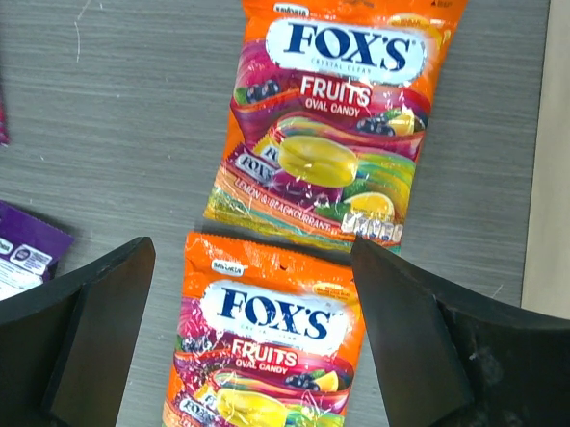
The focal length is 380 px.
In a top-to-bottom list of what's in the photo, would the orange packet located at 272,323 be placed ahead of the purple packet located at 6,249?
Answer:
no
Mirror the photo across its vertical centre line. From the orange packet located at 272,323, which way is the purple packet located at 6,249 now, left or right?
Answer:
right
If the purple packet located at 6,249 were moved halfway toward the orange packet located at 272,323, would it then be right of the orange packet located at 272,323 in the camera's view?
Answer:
no
